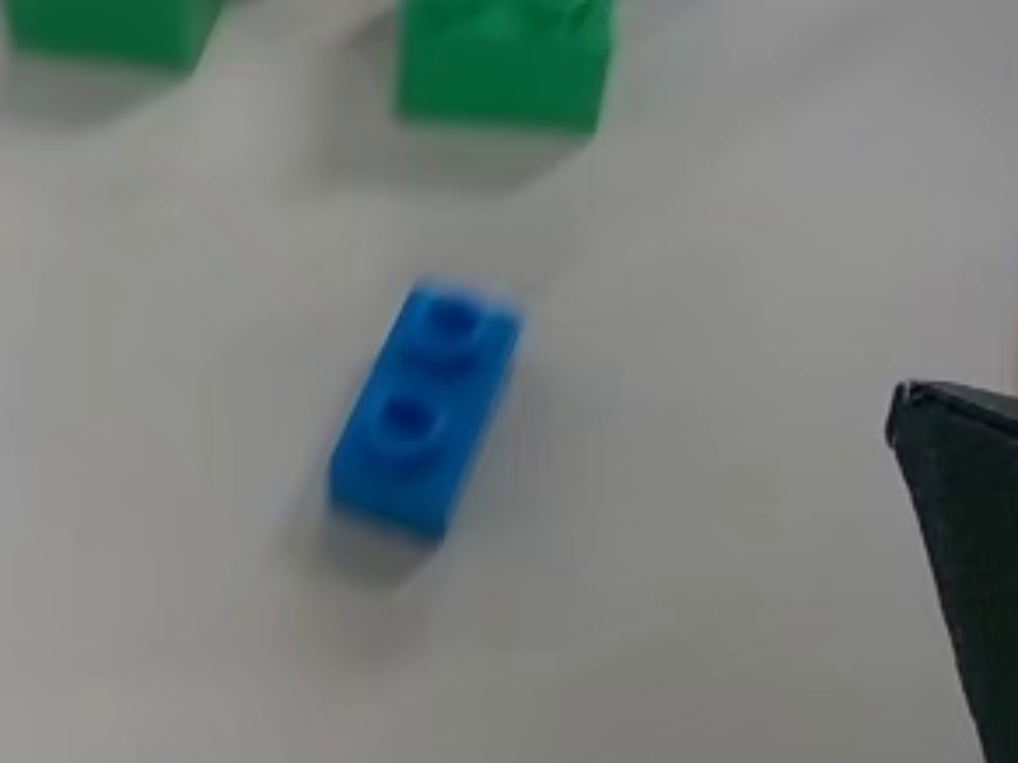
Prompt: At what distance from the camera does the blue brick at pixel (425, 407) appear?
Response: 16.9 cm

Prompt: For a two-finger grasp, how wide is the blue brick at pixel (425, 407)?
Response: 1.7 cm

